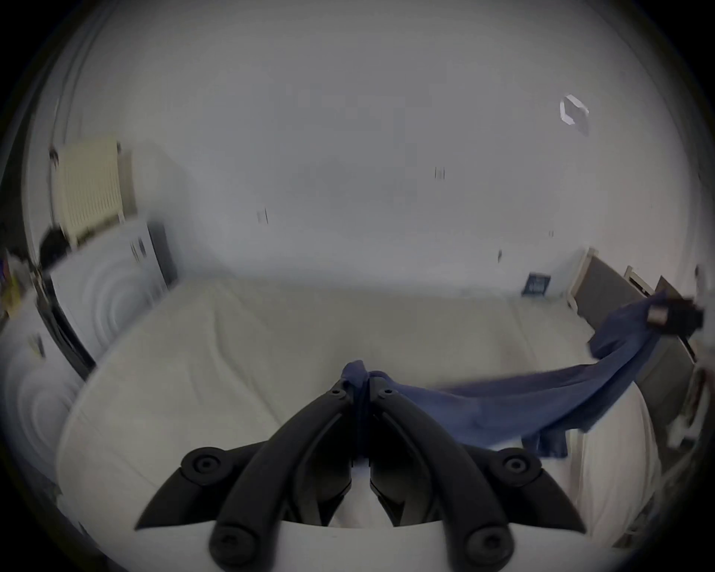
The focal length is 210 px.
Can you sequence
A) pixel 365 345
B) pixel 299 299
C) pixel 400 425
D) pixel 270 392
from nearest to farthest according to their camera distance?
pixel 400 425 → pixel 270 392 → pixel 365 345 → pixel 299 299

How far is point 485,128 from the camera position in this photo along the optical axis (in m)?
0.513

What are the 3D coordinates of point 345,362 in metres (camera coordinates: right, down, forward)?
(-0.030, 0.179, 0.481)

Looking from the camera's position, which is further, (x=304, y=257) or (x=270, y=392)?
(x=304, y=257)

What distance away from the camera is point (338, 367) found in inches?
18.38

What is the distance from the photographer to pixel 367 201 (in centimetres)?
68.9

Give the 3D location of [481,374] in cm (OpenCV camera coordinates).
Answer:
(31.8, 22.7, 45.9)

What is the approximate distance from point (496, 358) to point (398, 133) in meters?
0.754

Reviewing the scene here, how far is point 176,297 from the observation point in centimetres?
60.7

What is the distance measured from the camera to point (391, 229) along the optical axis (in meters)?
0.738

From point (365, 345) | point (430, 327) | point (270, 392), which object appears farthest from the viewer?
point (430, 327)

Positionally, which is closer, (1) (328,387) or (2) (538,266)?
(1) (328,387)

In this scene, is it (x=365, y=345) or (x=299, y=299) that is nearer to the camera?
(x=365, y=345)

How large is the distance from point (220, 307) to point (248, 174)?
0.483m

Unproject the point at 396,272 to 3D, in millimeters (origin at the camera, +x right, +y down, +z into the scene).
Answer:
(153, -58, 826)

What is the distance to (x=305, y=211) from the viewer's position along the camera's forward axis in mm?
715

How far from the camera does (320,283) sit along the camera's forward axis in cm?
78.9

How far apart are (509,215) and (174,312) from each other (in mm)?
1282

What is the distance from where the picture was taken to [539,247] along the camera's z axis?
0.724 meters

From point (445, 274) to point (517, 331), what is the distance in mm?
367

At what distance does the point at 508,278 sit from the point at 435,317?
0.481m

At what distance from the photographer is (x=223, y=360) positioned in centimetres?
43.2

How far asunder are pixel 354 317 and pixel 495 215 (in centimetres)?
65.5
